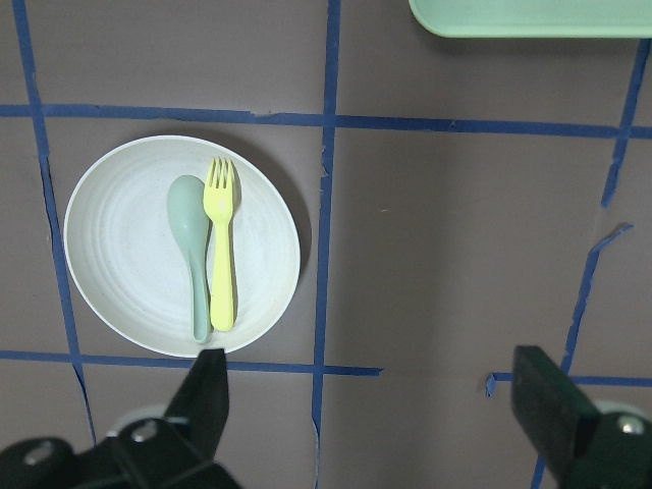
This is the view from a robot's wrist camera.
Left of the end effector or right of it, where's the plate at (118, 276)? Left.
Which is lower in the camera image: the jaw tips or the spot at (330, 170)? The jaw tips.
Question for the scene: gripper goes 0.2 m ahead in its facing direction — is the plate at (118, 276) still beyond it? Yes.
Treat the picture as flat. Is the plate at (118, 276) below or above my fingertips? Above.
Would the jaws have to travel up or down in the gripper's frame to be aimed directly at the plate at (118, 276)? Down.
